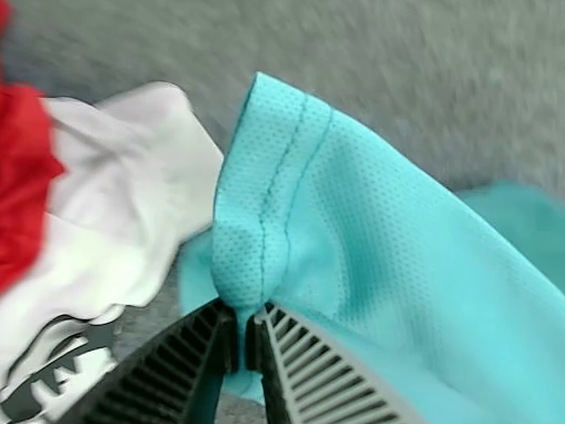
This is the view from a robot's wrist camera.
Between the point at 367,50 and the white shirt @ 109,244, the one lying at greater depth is the point at 367,50.
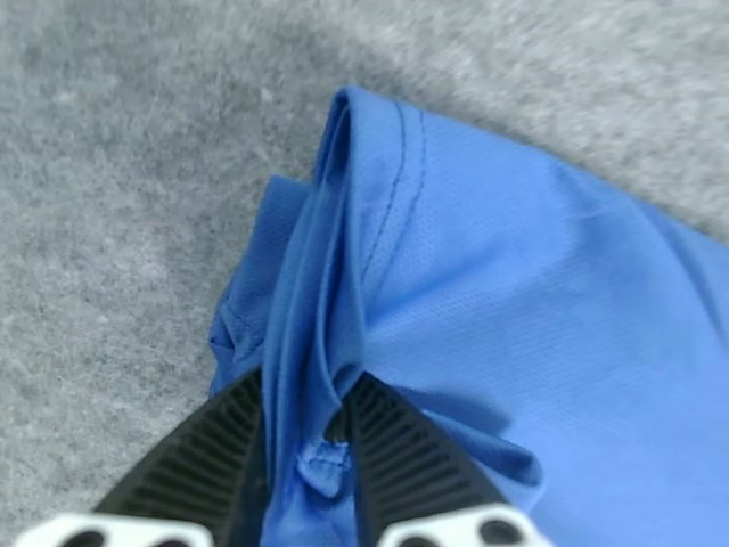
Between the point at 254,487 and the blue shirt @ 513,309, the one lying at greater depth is the blue shirt @ 513,309.
